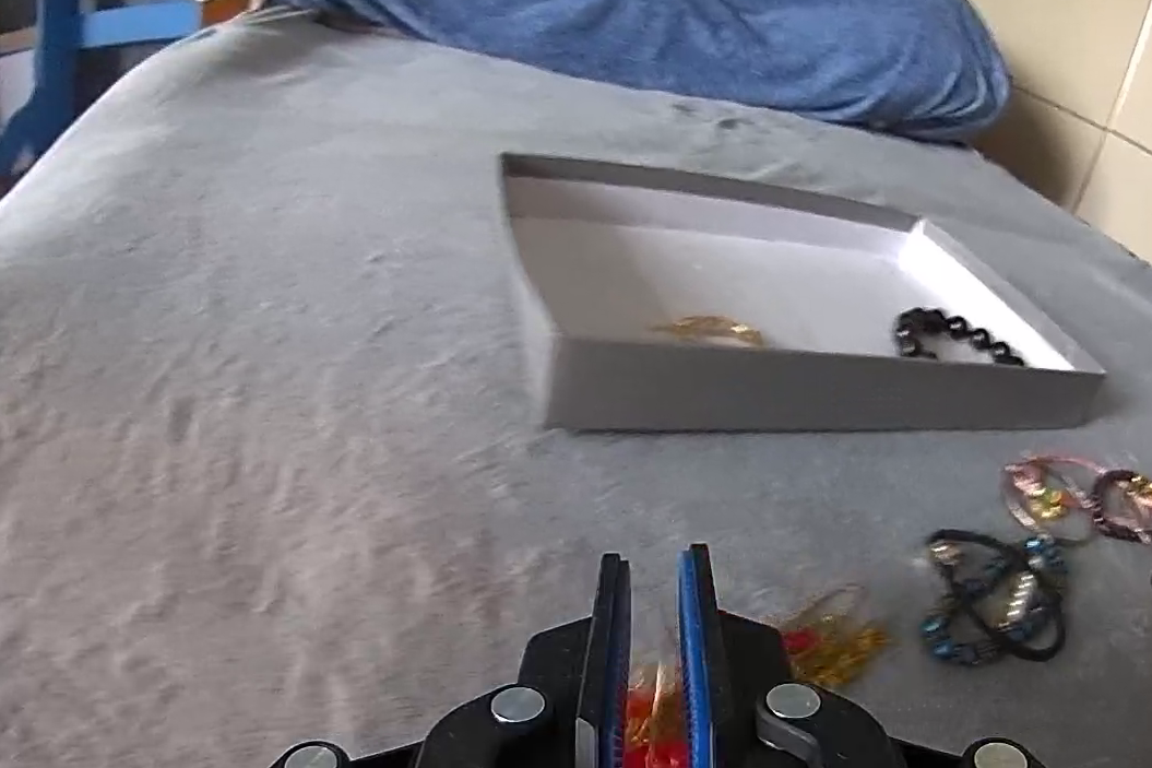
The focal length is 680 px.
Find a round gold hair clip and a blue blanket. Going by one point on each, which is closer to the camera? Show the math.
Round gold hair clip: at (726, 325), depth ≈ 29.7 cm
Blue blanket: at (811, 19), depth ≈ 100.0 cm
Compare the depths: 29.7 < 100.0
Answer: round gold hair clip
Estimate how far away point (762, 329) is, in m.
0.314
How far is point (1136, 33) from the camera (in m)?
1.173
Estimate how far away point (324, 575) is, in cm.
15.2
